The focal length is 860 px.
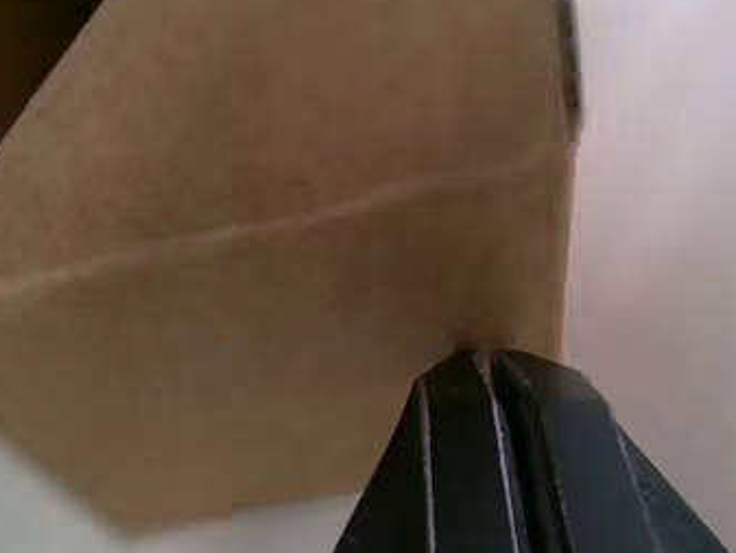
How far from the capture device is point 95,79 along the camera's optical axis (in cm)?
7.9

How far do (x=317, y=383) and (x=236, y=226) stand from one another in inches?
0.97

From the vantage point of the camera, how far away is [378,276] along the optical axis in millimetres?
85

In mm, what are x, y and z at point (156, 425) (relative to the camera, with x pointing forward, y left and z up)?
(100, 25, -18)

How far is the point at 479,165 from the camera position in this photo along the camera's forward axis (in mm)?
77

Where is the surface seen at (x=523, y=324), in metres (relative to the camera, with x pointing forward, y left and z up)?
(0.092, -0.017, -0.005)

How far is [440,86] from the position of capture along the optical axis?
0.076 m

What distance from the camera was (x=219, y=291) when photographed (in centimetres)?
8.4

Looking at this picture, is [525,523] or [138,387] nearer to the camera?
[525,523]

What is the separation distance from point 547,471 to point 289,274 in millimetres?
31

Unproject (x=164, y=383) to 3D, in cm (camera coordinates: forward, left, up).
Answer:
(9.4, 2.2, -1.2)

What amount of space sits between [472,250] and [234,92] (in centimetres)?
2.6

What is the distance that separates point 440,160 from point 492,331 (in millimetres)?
23

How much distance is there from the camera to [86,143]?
0.263ft

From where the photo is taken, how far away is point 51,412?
0.313 ft

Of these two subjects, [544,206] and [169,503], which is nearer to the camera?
[544,206]

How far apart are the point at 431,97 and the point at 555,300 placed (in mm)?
28

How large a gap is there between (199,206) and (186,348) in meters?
0.018

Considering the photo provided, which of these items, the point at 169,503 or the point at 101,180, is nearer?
the point at 101,180

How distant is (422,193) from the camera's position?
0.256 feet

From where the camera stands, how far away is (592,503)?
0.064 m
